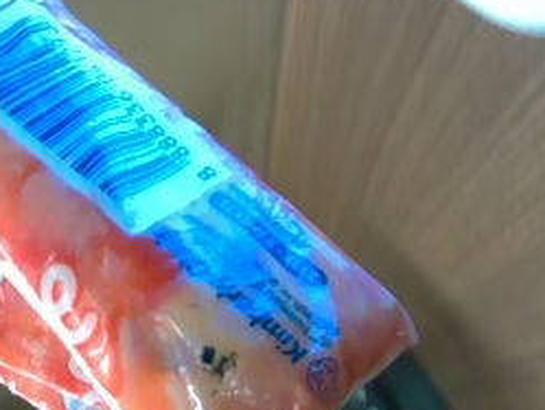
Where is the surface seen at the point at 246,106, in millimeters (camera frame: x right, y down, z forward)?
(-20, -71, 520)

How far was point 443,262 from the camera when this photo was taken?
0.386 metres

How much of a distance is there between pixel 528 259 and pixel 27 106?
0.821 feet

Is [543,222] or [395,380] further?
[395,380]

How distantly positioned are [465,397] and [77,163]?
0.433m

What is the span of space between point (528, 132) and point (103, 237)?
0.202 meters

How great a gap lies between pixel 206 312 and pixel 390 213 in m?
0.355

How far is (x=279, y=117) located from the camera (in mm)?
541

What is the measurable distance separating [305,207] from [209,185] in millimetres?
528

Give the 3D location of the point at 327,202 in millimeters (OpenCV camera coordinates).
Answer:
(40, -1, 538)

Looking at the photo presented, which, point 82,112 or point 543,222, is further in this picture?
point 543,222

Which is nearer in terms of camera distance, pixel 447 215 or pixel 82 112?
pixel 82 112

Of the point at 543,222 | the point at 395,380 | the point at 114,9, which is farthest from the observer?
the point at 395,380

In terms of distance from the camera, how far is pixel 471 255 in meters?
0.348

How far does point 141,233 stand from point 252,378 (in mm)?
21

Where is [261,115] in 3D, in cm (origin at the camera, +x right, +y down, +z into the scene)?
(-1.0, -6.9, 55.3)

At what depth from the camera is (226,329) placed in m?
0.076

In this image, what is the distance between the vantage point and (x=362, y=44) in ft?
1.105

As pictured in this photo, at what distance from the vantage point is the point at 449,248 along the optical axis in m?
0.369

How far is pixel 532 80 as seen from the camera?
233 mm

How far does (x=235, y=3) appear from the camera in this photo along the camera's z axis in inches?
15.15

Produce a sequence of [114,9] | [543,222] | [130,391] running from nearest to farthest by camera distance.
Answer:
1. [130,391]
2. [543,222]
3. [114,9]

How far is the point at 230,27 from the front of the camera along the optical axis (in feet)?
1.327
